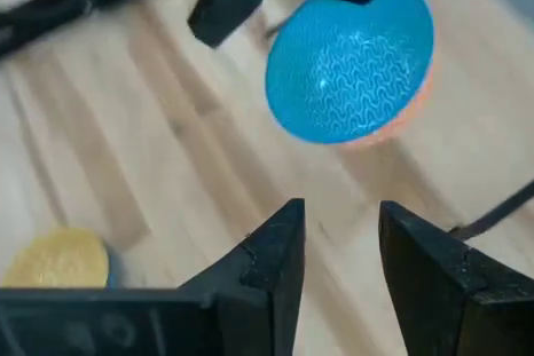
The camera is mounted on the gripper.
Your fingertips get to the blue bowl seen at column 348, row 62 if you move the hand 1.7 cm to the right, 2.1 cm up and 18.5 cm forward.
